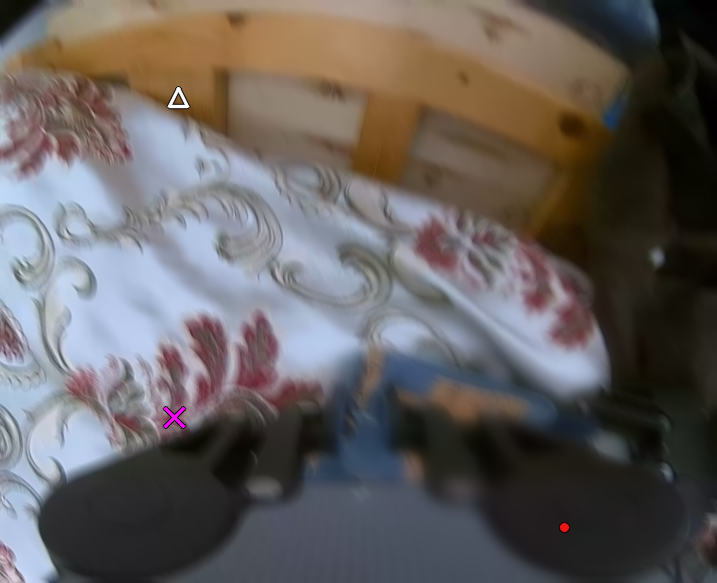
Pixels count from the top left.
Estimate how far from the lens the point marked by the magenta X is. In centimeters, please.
about 15.8 cm
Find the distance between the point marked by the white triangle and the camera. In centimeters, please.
about 24.6 cm
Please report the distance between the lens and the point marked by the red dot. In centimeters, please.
about 4.3 cm
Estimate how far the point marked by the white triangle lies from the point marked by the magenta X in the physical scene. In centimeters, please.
about 29.8 cm
